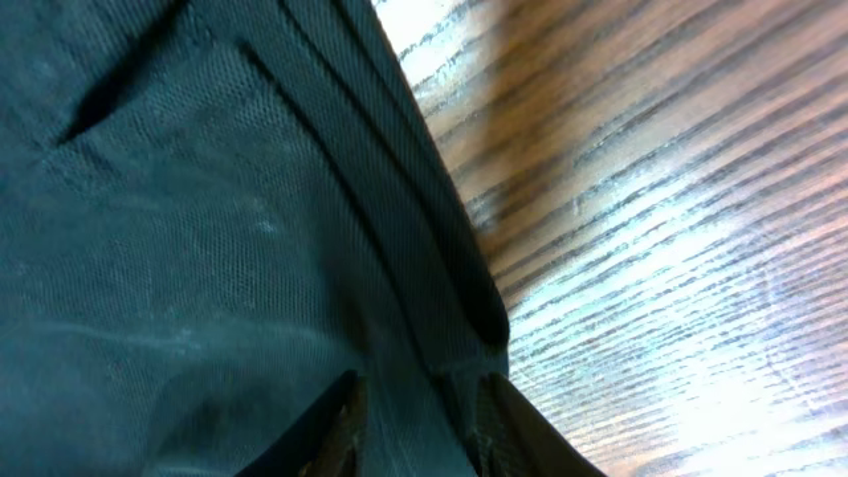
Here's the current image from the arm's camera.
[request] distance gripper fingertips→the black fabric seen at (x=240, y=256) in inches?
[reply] Around 2 inches to the black fabric seen at (x=240, y=256).
